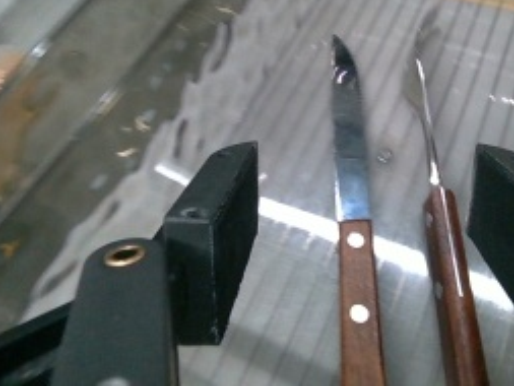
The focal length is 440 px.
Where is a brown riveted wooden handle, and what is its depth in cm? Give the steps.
Position in the image: (358, 281)
Opposite edges: (339, 303), (376, 302)
Apparent size = sqrt((376 - 339)**2 + (303 - 302)**2) = 37 px
Physical size ~ 1.3 cm
Depth = focal length * physical size / apparent size = 440 * 1.3 / 37 = 15.5 cm
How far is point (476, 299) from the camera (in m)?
0.168
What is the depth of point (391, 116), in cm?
21.3
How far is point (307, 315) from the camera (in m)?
0.171
